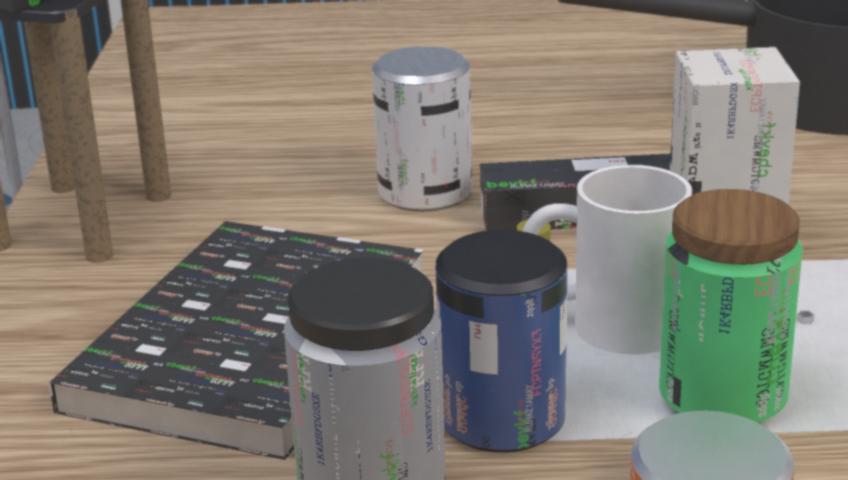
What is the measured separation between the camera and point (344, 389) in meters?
0.722

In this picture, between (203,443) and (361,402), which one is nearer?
(361,402)

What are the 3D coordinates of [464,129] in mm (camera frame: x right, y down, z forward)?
(31, -83, 1111)

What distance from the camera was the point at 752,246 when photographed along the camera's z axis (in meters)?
0.801

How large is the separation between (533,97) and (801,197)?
0.294 metres

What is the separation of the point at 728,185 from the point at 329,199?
31.7 centimetres

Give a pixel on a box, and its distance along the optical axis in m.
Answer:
[734,120], 0.987 m

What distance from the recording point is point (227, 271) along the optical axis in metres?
1.002

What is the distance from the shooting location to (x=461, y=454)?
84.3cm

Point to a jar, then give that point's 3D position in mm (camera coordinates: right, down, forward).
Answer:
(365, 373), at (-29, 65, 717)

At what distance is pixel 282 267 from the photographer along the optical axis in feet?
3.296

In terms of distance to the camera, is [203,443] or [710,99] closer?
[203,443]

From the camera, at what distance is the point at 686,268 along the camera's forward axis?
82.0 cm

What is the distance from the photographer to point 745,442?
0.785 metres

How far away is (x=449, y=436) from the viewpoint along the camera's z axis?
86.0cm

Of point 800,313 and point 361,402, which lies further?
point 800,313

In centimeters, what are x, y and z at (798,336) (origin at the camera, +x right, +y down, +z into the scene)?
(24.1, 6.2, 94.7)

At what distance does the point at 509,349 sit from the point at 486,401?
0.037m

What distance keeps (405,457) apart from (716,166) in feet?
1.204
